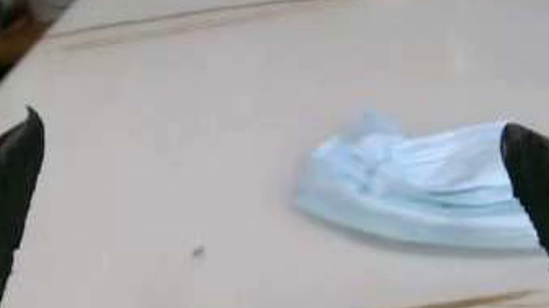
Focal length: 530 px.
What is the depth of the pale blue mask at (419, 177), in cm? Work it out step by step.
Actual span ≈ 6.8 cm
Endpoints: (416, 245), (421, 136)
Span in the image = √((421 - 416)² + (245 - 136)²) = 109 px
Depth = focal length · actual span / span in the image = 530 · 6.8 / 109 = 33.1 cm
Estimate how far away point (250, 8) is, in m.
0.567
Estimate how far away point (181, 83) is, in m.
0.510
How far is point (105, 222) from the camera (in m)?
0.410
